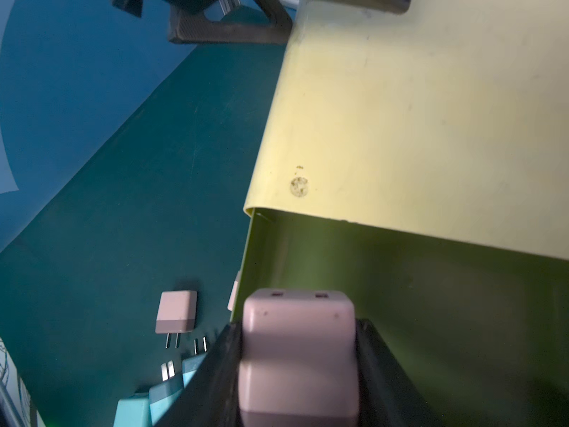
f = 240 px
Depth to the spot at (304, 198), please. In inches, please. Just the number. 4.3
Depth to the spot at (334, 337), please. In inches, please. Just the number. 3.2
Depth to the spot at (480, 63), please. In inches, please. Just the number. 4.1
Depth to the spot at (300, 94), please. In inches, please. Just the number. 4.7
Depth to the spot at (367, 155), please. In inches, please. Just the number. 4.1
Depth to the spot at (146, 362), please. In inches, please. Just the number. 12.5
